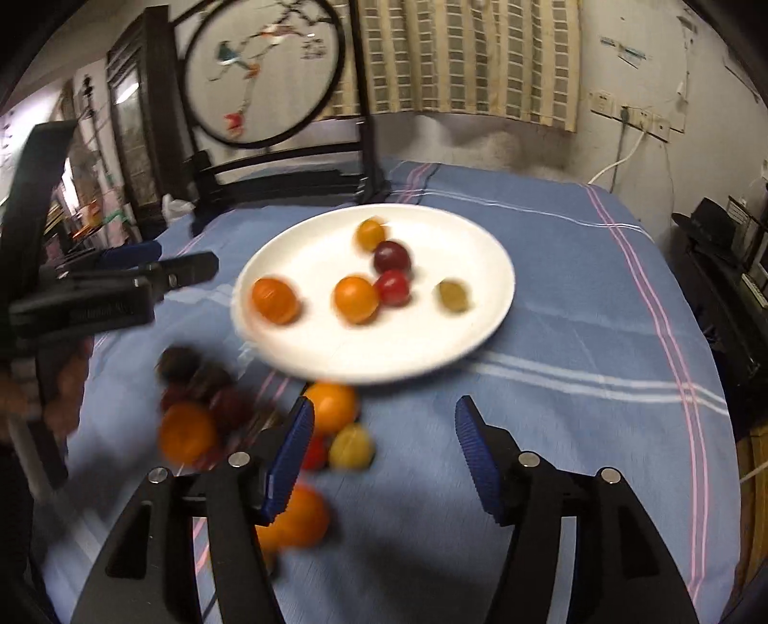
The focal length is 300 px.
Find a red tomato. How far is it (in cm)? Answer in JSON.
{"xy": [393, 287], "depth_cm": 24.3}
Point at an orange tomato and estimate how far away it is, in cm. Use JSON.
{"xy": [355, 297], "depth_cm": 23.0}
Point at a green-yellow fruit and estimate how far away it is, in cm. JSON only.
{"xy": [353, 449], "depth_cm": 15.7}
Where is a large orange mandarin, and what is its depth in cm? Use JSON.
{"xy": [273, 297], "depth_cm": 22.9}
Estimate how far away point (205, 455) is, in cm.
14.3
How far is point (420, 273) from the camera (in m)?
0.291
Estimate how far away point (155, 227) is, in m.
1.303
